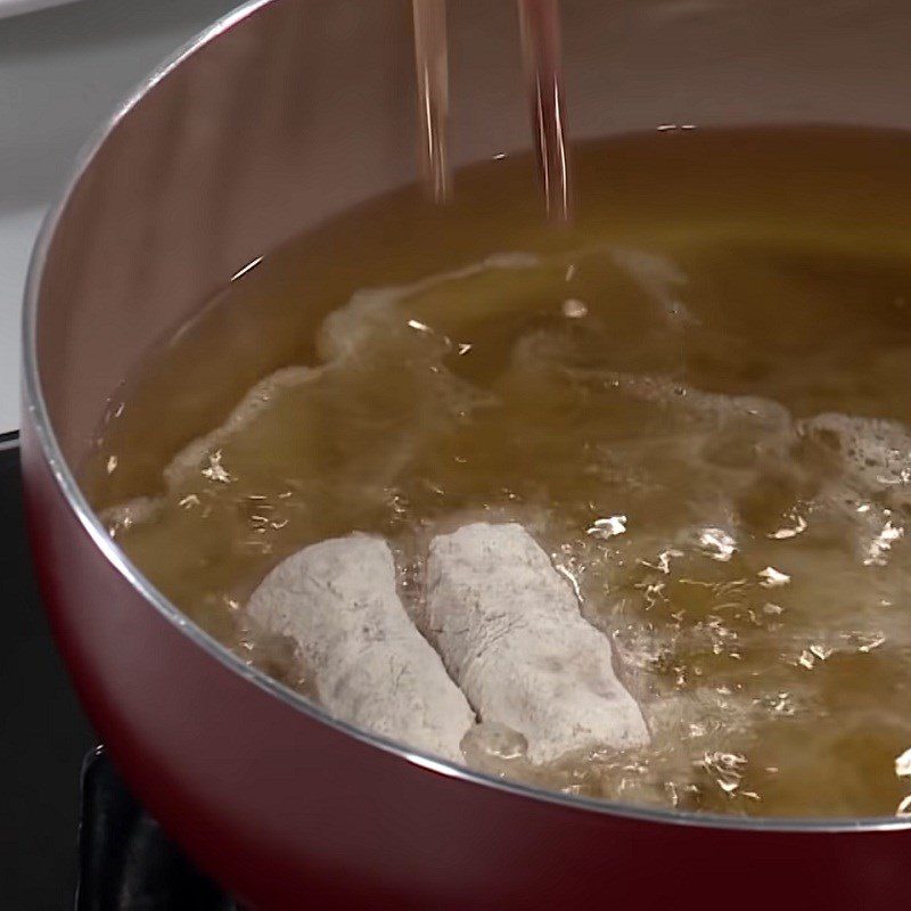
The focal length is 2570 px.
**Question:** For the log: distance between the spot at <594, 412> and the floured roll near <524, 643>? Report lengths in inches.
**Answer:** Roughly 5.4 inches in a straight line.

**Question:** Range to the floured roll near <524, 643>? Report lengths in inches.
**Answer:** 26.6 inches.

**Question:** What distance separates the spot at <594, 412> from the camera? Report lengths in inches.
**Answer:** It's about 31.3 inches away.

**Question:** At what distance from the camera does the spot at <741, 49> appear? Report lengths in inches.
**Answer:** Roughly 35.1 inches.

**Question:** Say the depth of the spot at <352, 116>. Report lengths in inches.
**Answer:** I'd say 32.8 inches.

**Question:** Compute the depth of the spot at <889, 639> in camera coordinates. Report lengths in inches.
**Answer:** It's about 28.3 inches away.

